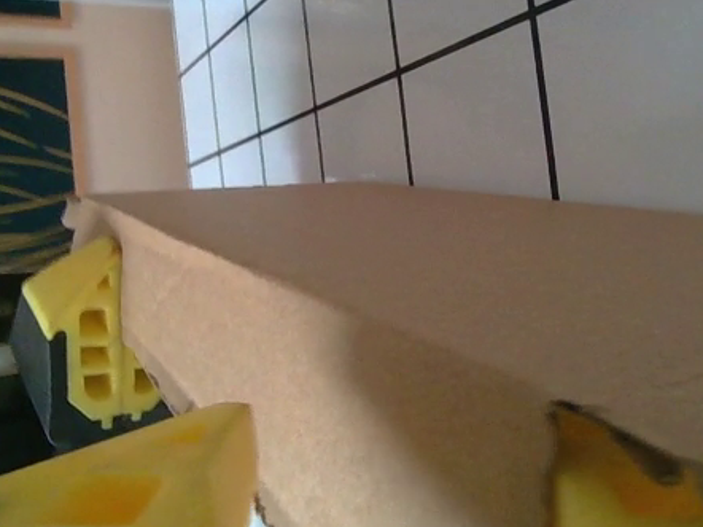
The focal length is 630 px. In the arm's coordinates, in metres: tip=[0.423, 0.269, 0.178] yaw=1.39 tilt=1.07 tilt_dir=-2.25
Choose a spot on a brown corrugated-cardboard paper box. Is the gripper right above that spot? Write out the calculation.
Brown corrugated-cardboard paper box: at (401, 330)
Spot straight below the gripper: (378, 432)
Error right in the picture ≈ 0.002 m
Error up in the picture ≈ 0.016 m
Picture right, in the arm's axes = (cos(yaw), sin(yaw)) = (cos(1.39), sin(1.39)) = (0.180, 0.984)
Picture up, in the arm's axes = (-sin(yaw), cos(yaw)) = (-0.984, 0.180)
Move = error right × picture right + error up × picture up = 0.002 × (0.180, 0.984) + 0.016 × (-0.984, 0.180) = (-0.015, 0.005) m
Target = tip + move = (0.423, 0.269) + (-0.015, 0.005) = (0.408, 0.274) m
Distance to move = √((-0.015)² + 0.005²) = 0.016 m
Lined up (within 0.02 m)? 0.016 < 0.02, so yes
